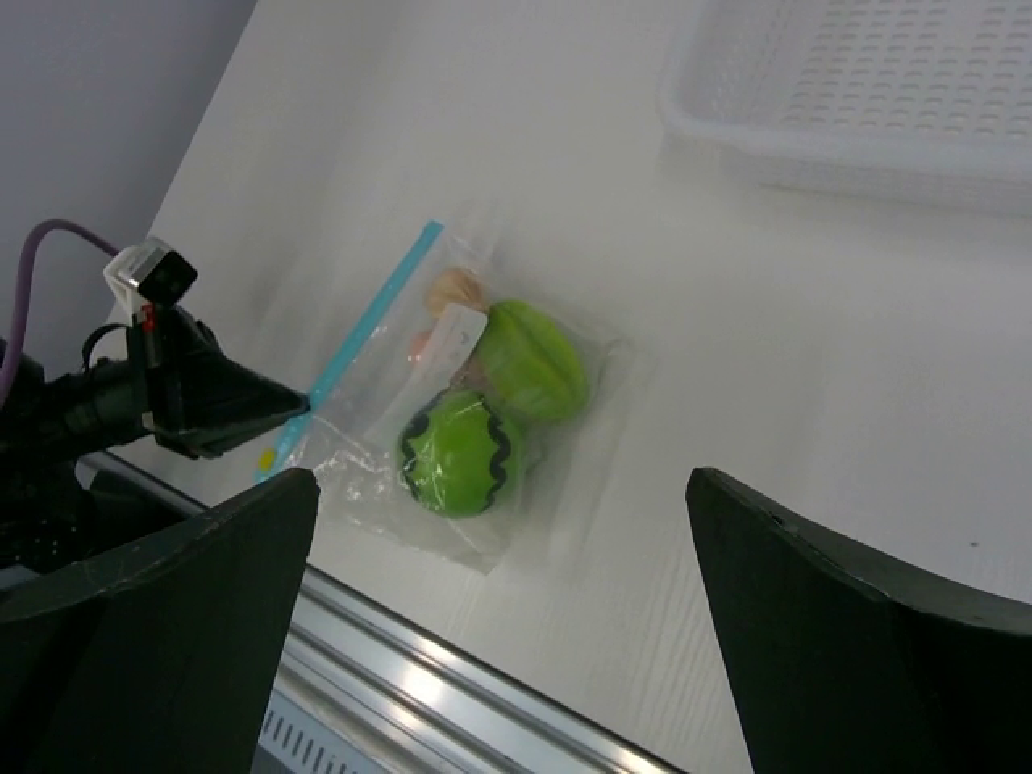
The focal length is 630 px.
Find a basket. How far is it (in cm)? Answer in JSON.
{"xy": [868, 97], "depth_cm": 40.7}
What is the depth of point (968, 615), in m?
0.068
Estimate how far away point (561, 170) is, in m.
0.504
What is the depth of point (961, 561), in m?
0.321
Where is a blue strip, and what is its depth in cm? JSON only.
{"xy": [381, 302], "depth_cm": 45.9}
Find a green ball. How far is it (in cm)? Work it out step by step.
Position in the image: (460, 447)
Opposite edges: (411, 494), (506, 419)
Size in pixels = sqrt((506 - 411)^2 + (494 - 419)^2) = 121 px
Physical size ≈ 7.4 cm
Depth = focal length * physical size / size in pixels = 630 * 7.4 / 121 = 38.5 cm
